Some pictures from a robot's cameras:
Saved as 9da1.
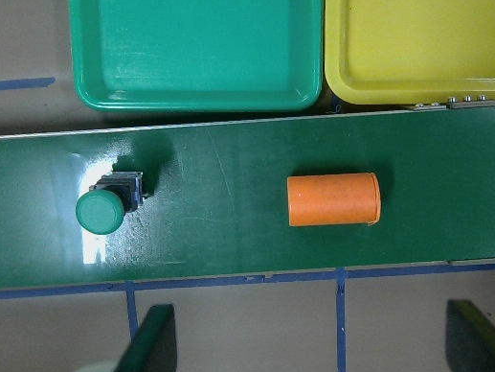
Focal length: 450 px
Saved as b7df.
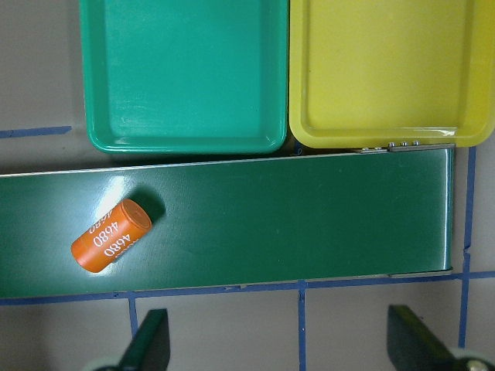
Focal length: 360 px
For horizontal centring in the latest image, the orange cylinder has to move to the right.
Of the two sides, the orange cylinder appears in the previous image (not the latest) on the right.
